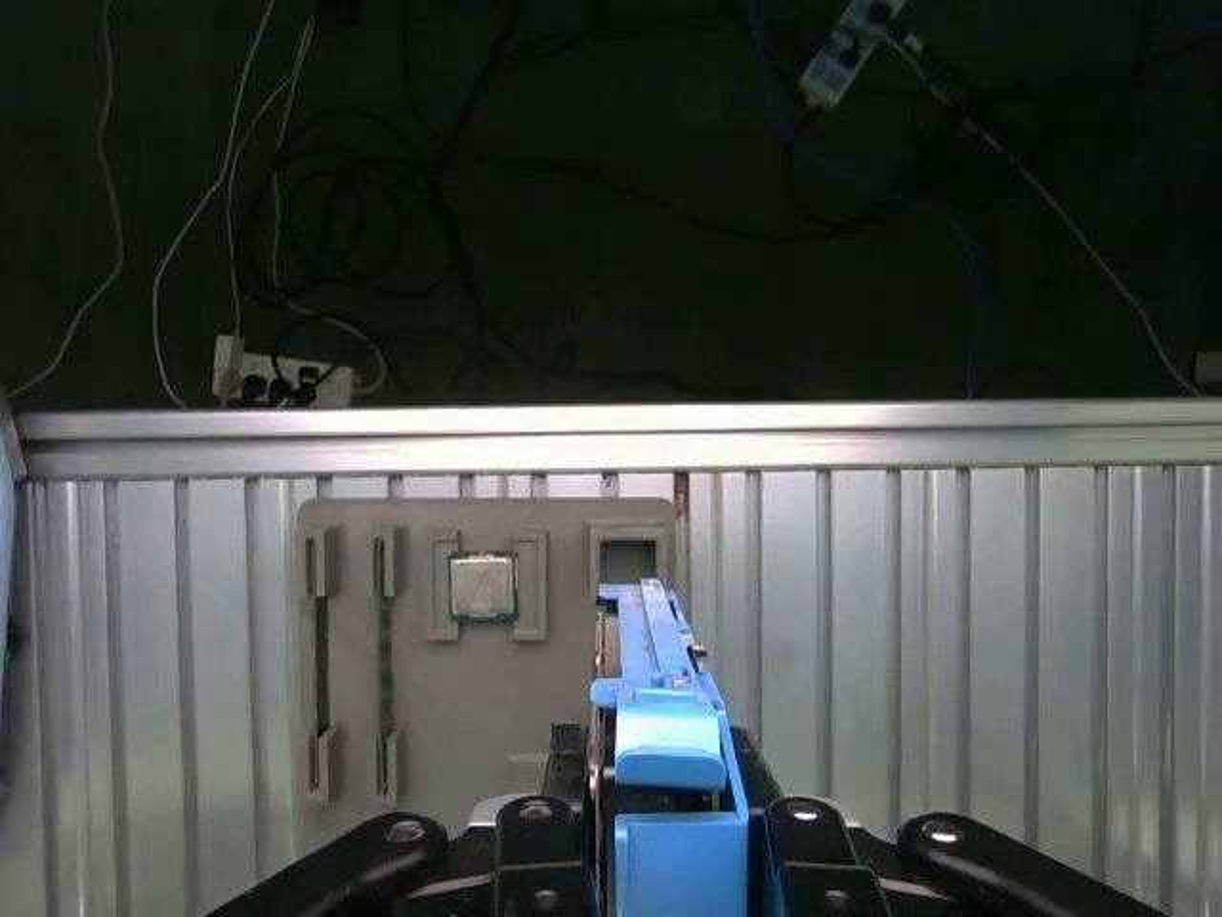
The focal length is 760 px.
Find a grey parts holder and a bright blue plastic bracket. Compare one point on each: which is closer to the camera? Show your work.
Grey parts holder: at (447, 610), depth ≈ 40.5 cm
Bright blue plastic bracket: at (680, 860), depth ≈ 11.5 cm
Comparison: 11.5 < 40.5
Closer to the camera: bright blue plastic bracket
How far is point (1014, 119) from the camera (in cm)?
125.3
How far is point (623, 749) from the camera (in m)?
0.13
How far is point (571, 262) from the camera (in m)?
1.25
